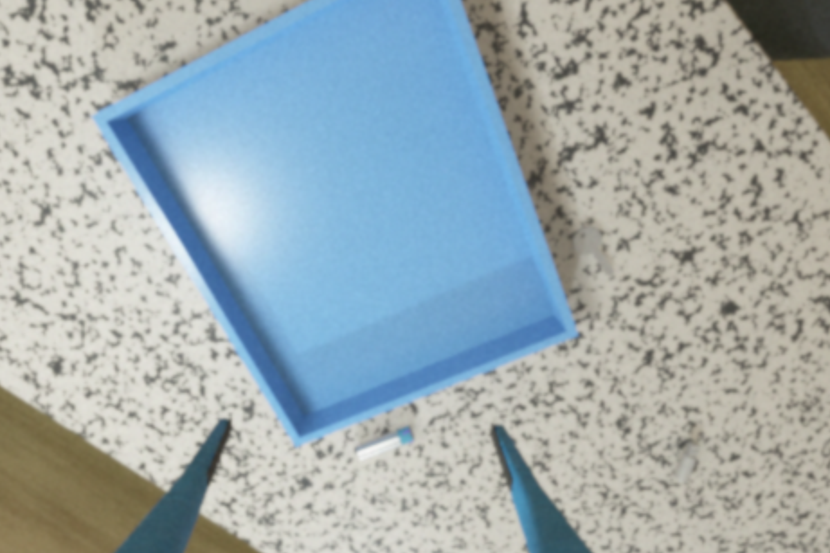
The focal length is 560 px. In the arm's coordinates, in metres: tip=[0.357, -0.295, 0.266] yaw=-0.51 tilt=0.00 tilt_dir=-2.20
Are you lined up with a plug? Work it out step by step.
Plug: at (686, 462)
Spot straight below the gripper: (367, 229)
Gap right in the image: about 0.286 m
Gap up in the image: about -0.200 m
Image right, in the arm's axes = (cos(yaw), sin(yaw)) = (cos(-0.51), sin(-0.51)) = (0.873, -0.488)
Image up, in the arm's axes = (-sin(yaw), cos(yaw)) = (0.488, 0.873)
Move = gap right * image right + gap up * image up = 0.286 * (0.873, -0.488) + (-0.200) * (0.488, 0.873) = (0.152, -0.314) m
New position = tip + move = (0.357, -0.295) + (0.152, -0.314) = (0.509, -0.609) m
Distance to move = sqrt(0.152^2 + (-0.314)^2) = 0.349 m
Lined up (within 0.02 m)? 0.349 >= 0.02, so no
